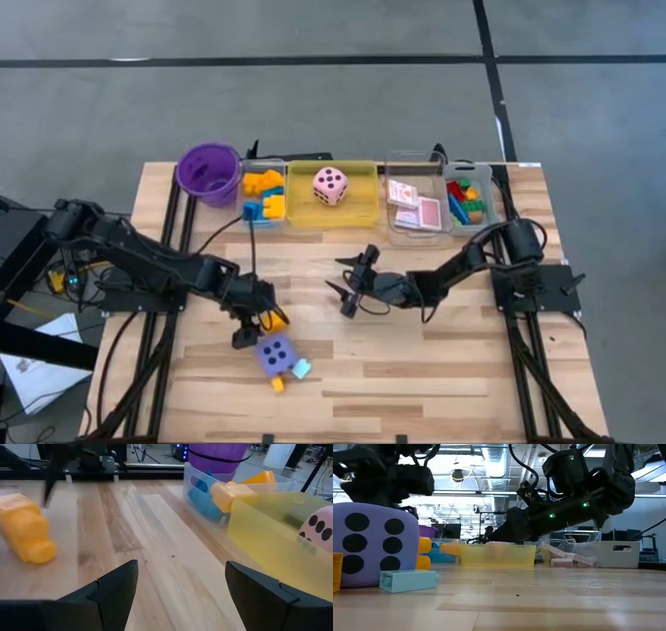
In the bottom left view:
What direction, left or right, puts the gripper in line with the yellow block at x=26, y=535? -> left
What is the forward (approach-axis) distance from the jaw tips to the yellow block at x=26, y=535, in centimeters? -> 5.9cm
